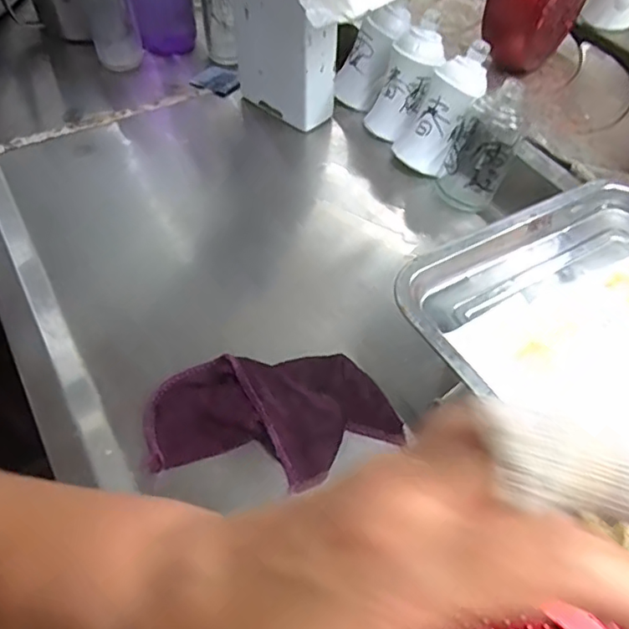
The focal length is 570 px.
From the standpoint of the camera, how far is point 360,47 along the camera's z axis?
1.993ft

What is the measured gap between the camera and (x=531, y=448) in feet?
0.47

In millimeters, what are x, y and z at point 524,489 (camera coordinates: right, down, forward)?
(52, 43, 139)

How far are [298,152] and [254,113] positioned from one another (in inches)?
2.59

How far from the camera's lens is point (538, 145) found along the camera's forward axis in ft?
1.86

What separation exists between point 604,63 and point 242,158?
1.397ft

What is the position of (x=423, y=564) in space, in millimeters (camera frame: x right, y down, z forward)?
(25, 57, 128)

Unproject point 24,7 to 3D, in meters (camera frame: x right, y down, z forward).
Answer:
(-0.389, -0.410, 0.782)

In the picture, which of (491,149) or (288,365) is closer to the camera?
(288,365)

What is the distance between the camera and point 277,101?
2.062 feet

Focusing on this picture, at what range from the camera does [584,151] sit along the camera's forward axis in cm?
56.9

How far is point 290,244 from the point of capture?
0.75m

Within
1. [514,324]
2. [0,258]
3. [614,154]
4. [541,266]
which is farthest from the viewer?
[614,154]

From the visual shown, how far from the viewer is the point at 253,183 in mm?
696

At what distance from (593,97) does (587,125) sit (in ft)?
0.18

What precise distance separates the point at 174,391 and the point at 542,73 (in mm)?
548

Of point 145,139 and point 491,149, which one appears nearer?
point 491,149

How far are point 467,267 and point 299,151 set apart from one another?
31.4 centimetres

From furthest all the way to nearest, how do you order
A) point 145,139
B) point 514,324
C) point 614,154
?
point 145,139 → point 614,154 → point 514,324

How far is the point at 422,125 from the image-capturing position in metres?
0.57

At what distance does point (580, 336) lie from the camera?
1.296ft

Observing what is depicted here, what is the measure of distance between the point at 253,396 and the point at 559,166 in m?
0.37

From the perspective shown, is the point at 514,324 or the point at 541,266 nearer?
the point at 514,324
